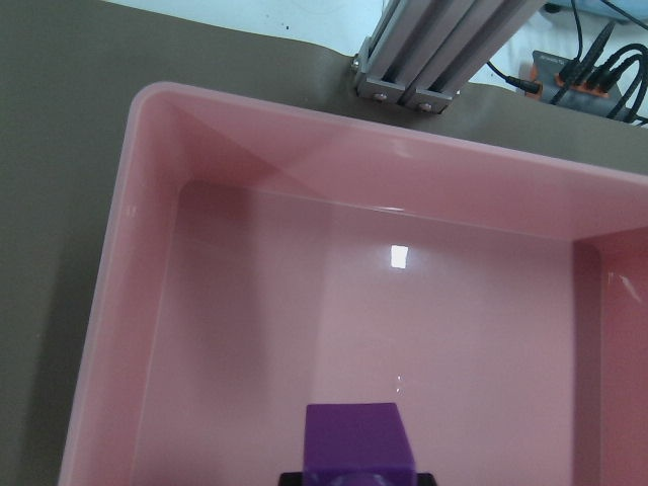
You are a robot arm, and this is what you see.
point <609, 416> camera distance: 322mm
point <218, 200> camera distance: 297mm
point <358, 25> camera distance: 462mm
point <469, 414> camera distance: 307mm
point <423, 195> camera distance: 289mm
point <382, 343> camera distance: 303mm
